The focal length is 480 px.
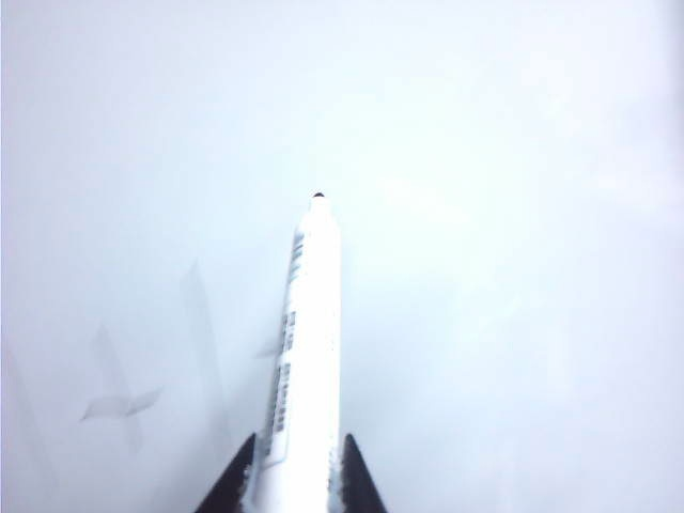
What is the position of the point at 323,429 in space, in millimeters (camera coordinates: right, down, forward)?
(-5, 33, 92)

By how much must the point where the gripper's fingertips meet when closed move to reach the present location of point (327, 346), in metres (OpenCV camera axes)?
(0.004, -0.017, 0.011)

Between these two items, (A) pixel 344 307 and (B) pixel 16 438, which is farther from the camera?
(B) pixel 16 438

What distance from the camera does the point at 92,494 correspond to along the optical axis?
314 mm

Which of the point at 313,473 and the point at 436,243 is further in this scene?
the point at 436,243

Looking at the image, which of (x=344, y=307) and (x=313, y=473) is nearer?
(x=313, y=473)

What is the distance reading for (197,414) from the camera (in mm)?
267

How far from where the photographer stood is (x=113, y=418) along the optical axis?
0.289m

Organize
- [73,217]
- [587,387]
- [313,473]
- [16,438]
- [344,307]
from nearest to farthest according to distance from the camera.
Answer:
[313,473], [587,387], [344,307], [73,217], [16,438]

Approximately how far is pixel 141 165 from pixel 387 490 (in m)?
0.201

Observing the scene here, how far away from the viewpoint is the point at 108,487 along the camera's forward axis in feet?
1.007

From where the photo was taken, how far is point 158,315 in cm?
25.9

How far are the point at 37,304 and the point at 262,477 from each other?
0.263 meters

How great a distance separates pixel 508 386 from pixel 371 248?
0.082m

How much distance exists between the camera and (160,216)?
0.244 m

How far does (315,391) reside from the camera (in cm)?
9.7

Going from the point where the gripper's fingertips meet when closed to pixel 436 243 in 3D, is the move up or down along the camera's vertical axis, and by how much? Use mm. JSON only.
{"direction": "up", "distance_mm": 42}

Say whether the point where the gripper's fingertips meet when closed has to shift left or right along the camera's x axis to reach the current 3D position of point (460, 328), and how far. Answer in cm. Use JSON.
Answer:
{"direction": "right", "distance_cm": 5.6}

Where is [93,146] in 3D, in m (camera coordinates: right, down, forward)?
(-0.130, -0.055, 0.250)

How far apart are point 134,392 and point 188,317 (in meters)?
0.065

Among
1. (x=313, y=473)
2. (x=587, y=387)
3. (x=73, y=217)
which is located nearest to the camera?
(x=313, y=473)

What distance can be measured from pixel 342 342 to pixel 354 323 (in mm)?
12

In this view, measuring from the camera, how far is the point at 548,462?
8.14 inches

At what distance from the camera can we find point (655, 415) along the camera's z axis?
0.188m

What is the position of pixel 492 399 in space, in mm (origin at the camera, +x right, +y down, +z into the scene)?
(62, 62, 209)

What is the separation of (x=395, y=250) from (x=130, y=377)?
0.571ft

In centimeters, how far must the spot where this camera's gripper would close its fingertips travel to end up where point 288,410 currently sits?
0.8
